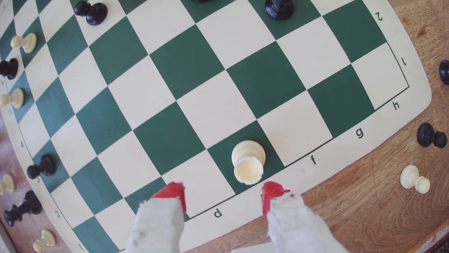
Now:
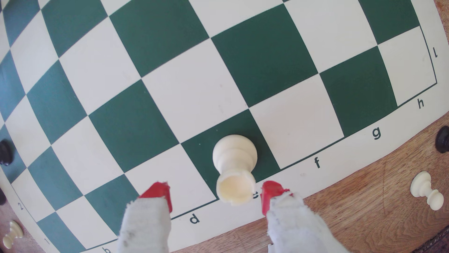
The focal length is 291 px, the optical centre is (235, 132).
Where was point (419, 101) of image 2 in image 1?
[395, 104]
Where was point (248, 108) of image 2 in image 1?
[256, 119]
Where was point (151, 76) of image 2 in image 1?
[184, 98]
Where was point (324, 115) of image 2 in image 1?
[314, 121]
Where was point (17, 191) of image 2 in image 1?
[56, 200]
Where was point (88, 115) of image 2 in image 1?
[132, 130]
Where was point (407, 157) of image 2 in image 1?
[391, 153]
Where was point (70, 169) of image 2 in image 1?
[113, 175]
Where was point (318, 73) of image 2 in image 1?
[306, 90]
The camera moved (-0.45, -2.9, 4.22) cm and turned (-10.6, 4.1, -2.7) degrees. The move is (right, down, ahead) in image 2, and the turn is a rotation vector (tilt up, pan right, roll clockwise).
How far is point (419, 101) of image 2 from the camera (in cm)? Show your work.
Same point in image 1: (395, 104)
Lens distortion: too large to triangulate
Depth ≈ 13.0 cm
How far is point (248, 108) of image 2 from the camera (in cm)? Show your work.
Same point in image 1: (256, 119)
Lens distortion: small
Without the rotation = (256, 119) rotated by (10.6, -4.1, 2.7) degrees = (237, 65)
Parallax in y = 65 - 108 = -43 px
Pixels from centre = 65 - 132 = -67 px
Depth = (focal length * move down - pixels from centre * move ahead) / parallax = (291 * (-2.9) - (-67) * 4.22) / (-43) = (-843.9 - (-282.74)) / (-43) = -561.16 / (-43) = 13.1 cm
